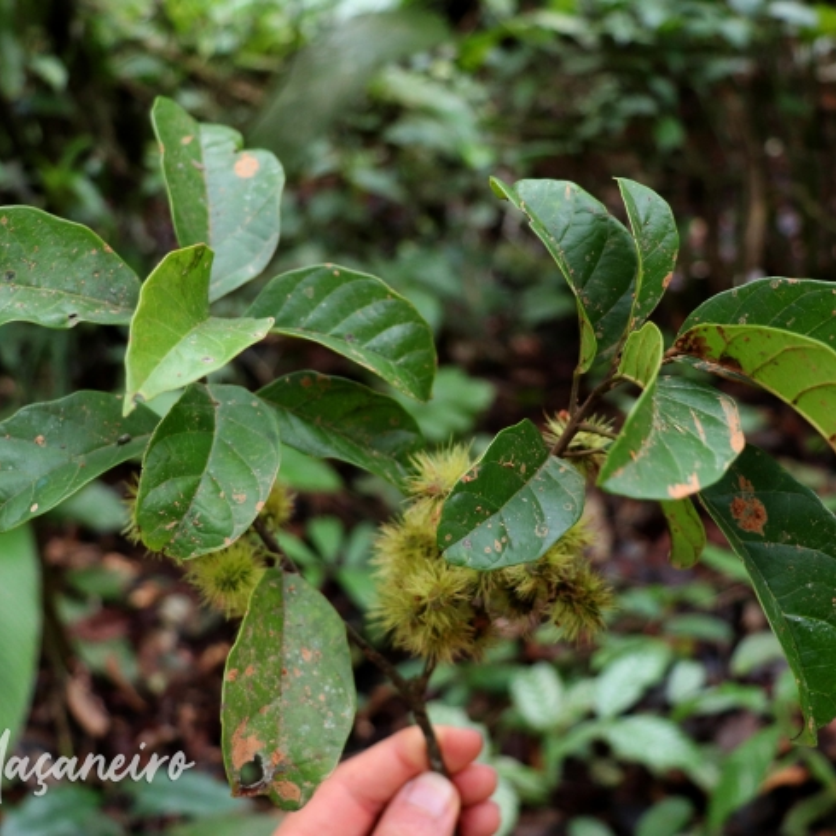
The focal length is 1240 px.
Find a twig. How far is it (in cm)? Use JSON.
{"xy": [379, 661], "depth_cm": 35.2}
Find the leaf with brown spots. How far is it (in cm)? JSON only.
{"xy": [801, 580], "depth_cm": 29.5}
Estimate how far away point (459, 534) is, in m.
0.281
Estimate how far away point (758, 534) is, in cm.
30.0
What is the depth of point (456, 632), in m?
0.331
